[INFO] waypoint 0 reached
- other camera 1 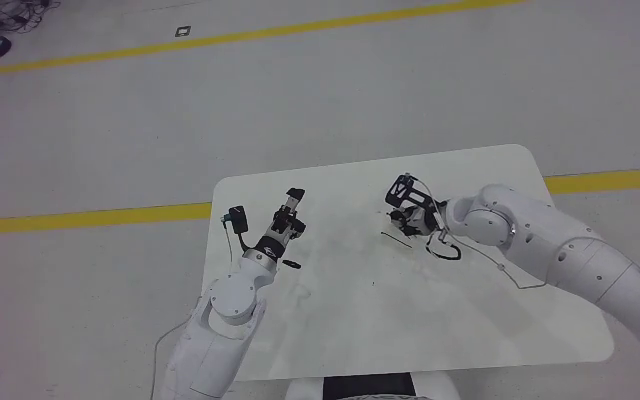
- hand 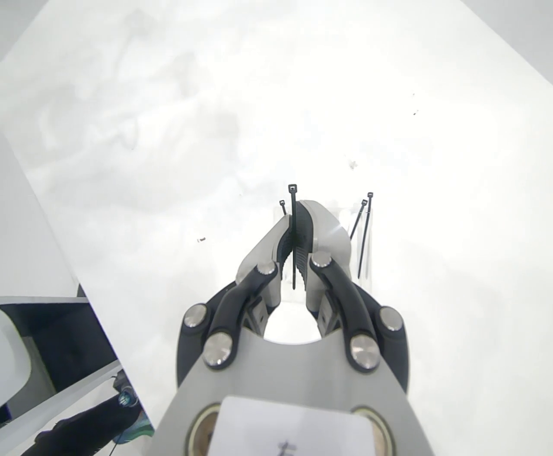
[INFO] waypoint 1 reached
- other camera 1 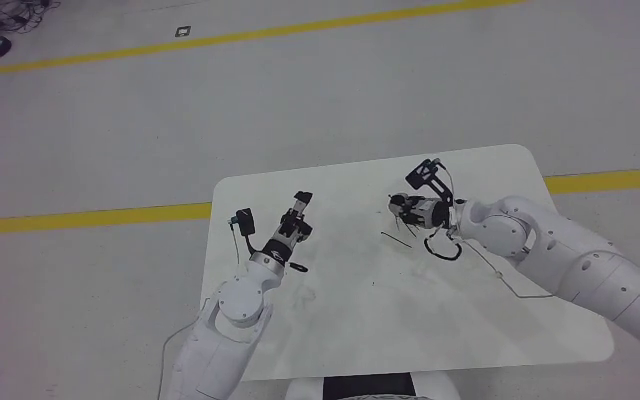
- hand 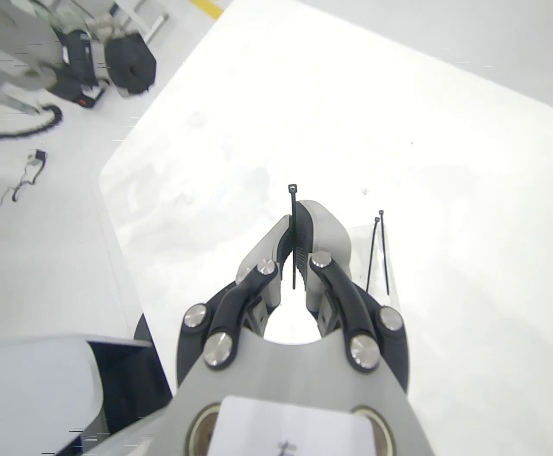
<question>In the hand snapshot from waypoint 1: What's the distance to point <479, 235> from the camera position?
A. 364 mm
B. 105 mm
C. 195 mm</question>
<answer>C</answer>
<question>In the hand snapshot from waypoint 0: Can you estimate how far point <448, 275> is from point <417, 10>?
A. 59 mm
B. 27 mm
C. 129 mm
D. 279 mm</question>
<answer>D</answer>
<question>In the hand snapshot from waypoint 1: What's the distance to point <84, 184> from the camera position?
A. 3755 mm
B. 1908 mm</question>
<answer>B</answer>
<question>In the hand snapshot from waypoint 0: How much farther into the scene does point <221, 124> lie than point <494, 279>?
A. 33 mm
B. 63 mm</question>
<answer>B</answer>
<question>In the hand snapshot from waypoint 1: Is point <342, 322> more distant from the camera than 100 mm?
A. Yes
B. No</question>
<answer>B</answer>
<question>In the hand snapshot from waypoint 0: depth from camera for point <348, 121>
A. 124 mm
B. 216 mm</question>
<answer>B</answer>
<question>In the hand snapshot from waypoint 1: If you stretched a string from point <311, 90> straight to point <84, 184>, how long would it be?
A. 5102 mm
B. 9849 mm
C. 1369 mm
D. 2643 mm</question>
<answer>D</answer>
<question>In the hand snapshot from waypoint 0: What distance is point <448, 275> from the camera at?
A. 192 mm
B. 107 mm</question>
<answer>A</answer>
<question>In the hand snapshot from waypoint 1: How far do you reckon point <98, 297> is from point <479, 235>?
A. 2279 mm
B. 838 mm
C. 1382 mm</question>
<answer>A</answer>
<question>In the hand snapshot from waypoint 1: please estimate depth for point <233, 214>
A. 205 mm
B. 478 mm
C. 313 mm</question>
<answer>C</answer>
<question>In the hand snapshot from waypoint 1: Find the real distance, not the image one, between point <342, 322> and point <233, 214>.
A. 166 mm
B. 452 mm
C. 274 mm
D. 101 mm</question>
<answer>C</answer>
